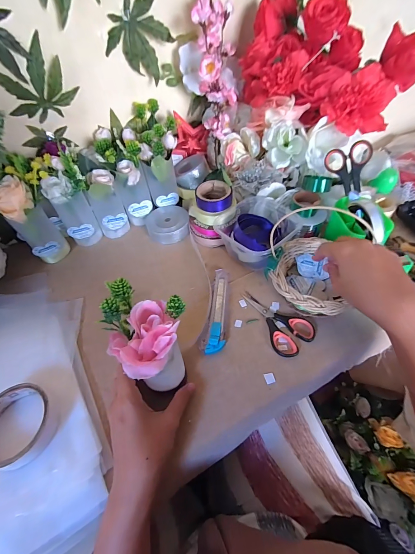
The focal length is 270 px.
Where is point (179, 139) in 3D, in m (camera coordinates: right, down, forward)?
(-0.056, -0.278, 0.553)

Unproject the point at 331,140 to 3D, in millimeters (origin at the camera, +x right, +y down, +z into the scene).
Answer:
(200, -220, 444)

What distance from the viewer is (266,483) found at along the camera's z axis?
1.287ft

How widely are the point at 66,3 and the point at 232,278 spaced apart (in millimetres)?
441

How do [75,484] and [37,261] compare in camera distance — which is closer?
[75,484]

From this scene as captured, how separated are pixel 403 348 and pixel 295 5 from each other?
0.57 meters

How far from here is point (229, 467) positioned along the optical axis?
43.0cm

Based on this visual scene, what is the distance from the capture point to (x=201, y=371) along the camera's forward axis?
0.37 metres

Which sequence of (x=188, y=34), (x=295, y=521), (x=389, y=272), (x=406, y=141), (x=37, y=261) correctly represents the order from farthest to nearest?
1. (x=406, y=141)
2. (x=37, y=261)
3. (x=188, y=34)
4. (x=295, y=521)
5. (x=389, y=272)

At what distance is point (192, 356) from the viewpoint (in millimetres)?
383

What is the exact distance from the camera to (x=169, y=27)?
1.473 feet

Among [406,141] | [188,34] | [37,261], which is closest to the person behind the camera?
[188,34]

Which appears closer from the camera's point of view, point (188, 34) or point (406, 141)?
point (188, 34)

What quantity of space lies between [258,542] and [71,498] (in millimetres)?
217

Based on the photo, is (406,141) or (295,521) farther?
(406,141)

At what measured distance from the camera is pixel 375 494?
583mm

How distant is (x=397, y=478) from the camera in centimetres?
55.0

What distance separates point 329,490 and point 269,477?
0.268 ft

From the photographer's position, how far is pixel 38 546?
0.874 feet

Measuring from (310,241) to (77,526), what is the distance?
1.473 feet

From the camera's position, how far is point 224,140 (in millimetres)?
500

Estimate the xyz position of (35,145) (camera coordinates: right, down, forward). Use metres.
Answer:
(-0.299, -0.229, 0.477)

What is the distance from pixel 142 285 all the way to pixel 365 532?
1.446ft
